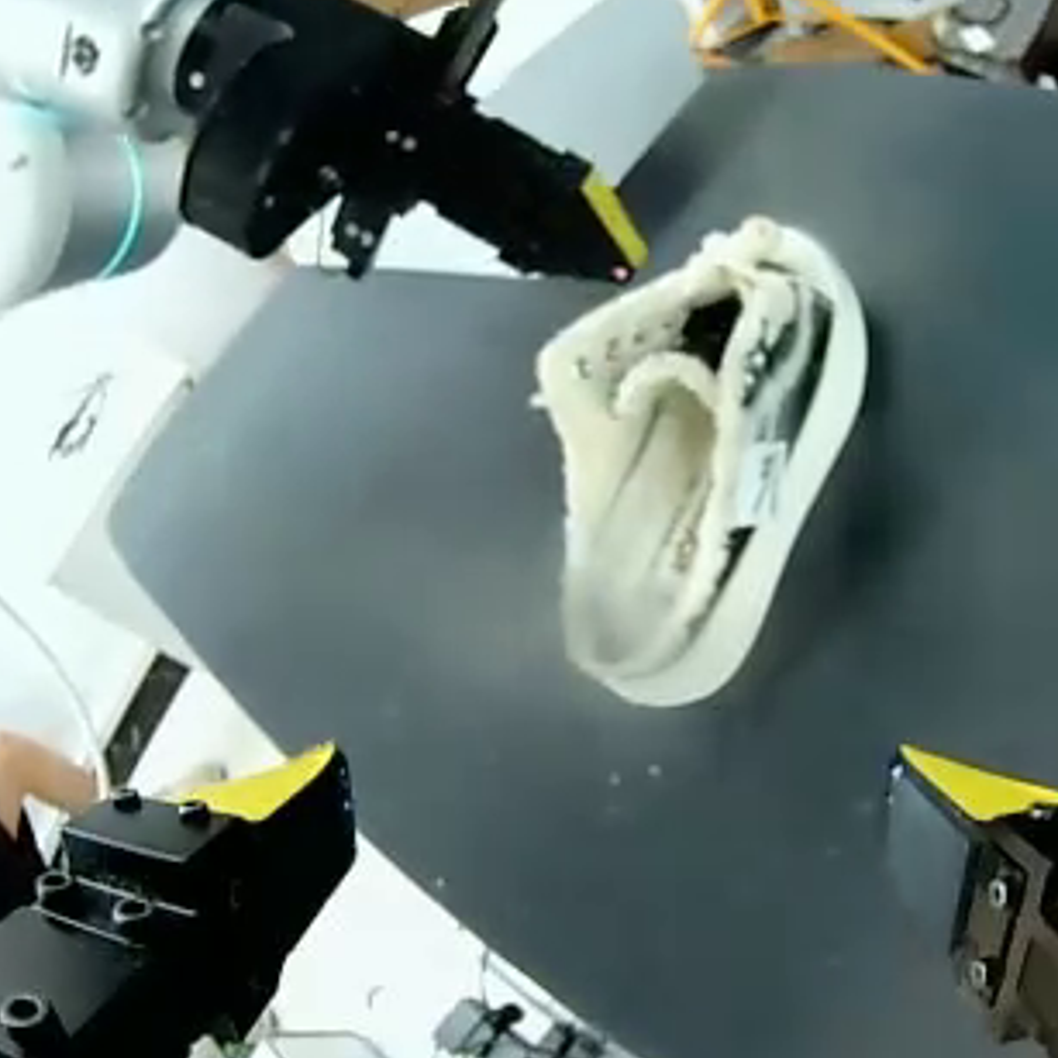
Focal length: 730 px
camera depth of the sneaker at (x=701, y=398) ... 30.1 centimetres
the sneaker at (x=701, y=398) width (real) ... 12.5 centimetres
